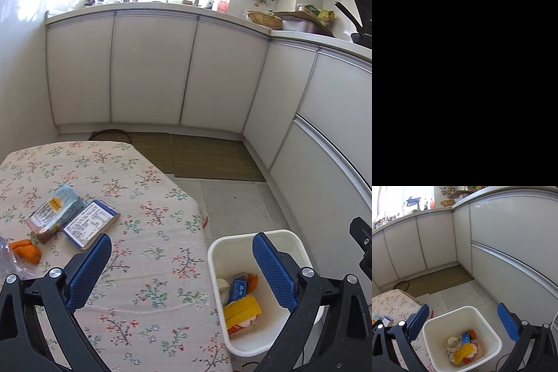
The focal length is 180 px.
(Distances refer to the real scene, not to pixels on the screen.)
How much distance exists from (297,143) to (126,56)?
85.9 centimetres

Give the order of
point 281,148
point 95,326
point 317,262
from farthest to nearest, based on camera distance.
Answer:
point 281,148, point 317,262, point 95,326

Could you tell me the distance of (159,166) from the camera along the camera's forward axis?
0.830 meters

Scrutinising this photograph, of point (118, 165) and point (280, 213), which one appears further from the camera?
point (280, 213)

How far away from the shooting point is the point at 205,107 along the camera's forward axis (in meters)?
0.928

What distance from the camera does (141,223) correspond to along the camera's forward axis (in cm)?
31.0

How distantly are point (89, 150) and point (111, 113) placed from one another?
0.583 m

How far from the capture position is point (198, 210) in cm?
37.4

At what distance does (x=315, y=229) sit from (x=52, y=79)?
1.392m

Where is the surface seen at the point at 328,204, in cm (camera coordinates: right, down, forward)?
(45.9, 5.9, 44.7)

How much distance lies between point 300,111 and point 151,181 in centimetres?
62.1

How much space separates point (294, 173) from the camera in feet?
2.044

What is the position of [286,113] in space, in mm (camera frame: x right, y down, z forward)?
(434, -310, 646)

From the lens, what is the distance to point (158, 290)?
230mm

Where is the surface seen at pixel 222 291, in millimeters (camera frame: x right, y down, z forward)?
(101, 289, 429)

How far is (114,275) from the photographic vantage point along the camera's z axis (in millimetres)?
233

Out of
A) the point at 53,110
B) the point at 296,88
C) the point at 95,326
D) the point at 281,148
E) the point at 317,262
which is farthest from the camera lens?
the point at 53,110

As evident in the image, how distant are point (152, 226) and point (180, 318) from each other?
0.537 ft

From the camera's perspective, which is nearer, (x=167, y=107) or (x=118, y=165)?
(x=118, y=165)

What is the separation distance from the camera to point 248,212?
72.1 cm

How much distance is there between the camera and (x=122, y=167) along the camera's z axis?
0.405 m

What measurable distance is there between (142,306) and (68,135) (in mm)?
1111
